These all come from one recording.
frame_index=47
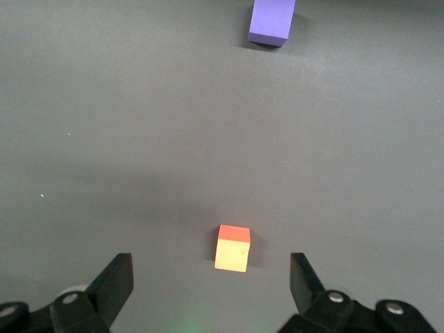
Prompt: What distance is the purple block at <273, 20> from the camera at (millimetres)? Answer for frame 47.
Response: 407 millimetres

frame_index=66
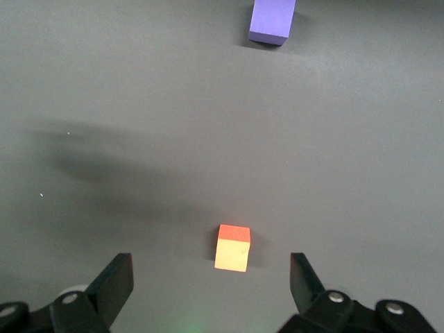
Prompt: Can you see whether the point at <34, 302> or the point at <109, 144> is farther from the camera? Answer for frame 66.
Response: the point at <34, 302>

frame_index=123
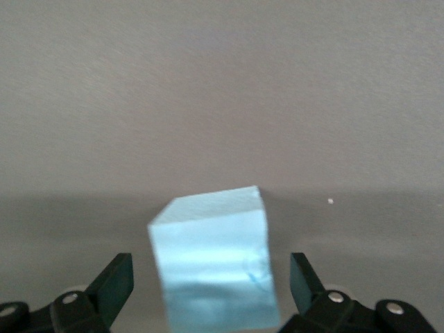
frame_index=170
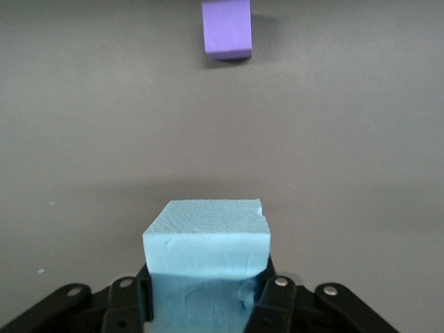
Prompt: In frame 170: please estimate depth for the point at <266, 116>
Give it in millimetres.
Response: 416 millimetres

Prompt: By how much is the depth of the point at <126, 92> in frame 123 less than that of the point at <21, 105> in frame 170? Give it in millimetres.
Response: 275 millimetres

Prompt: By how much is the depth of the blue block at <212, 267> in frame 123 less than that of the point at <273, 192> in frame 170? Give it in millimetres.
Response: 310 millimetres

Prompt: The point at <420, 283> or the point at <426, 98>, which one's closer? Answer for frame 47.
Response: the point at <426, 98>

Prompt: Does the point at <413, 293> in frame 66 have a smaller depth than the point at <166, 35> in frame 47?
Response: no

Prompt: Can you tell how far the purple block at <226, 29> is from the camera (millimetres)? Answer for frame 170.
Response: 340 millimetres

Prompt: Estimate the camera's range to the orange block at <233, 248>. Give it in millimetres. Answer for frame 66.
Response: 495 millimetres

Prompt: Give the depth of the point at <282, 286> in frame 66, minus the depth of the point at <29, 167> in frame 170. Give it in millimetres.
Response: 90 millimetres

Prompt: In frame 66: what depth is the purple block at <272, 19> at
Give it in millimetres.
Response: 404 millimetres

